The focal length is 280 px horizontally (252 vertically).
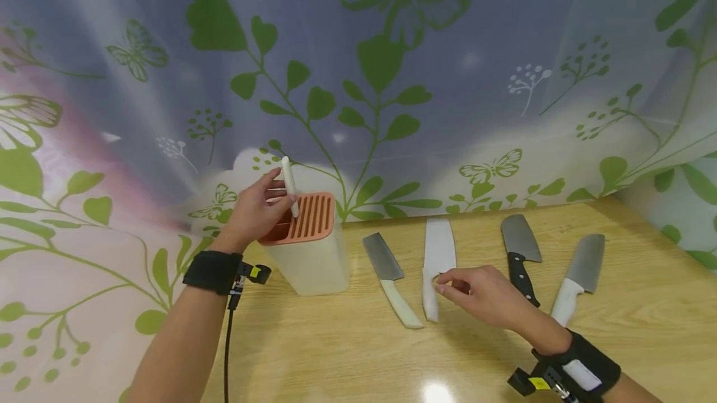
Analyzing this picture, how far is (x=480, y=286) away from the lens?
372 millimetres

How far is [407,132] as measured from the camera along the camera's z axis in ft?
1.634

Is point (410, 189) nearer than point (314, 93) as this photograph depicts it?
No

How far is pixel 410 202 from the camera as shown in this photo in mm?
637

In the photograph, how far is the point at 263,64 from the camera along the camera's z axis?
41.9 centimetres

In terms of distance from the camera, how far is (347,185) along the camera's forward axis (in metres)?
0.599

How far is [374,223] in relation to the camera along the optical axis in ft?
2.387

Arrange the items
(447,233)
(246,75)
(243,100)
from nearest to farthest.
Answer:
(246,75) < (243,100) < (447,233)

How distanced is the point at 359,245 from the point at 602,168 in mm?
545

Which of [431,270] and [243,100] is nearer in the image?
[243,100]

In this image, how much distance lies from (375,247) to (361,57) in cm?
43.5

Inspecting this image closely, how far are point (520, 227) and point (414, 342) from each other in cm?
37.7

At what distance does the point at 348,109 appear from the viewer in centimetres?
47.0

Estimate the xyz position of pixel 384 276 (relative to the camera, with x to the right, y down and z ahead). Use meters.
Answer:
(0.054, 0.174, 0.591)

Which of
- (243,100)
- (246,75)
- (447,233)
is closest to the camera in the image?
(246,75)

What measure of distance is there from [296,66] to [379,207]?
0.359 meters

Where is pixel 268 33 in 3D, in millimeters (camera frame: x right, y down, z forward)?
(-124, -257, 387)

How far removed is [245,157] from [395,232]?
15.32 inches

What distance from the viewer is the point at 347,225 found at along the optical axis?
2.428ft

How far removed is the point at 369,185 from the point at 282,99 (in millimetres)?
252

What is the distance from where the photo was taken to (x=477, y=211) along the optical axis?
69.8 centimetres

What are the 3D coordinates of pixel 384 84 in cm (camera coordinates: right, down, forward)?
(3.9, -19.9, 43.1)

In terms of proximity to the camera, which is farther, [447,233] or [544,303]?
[447,233]
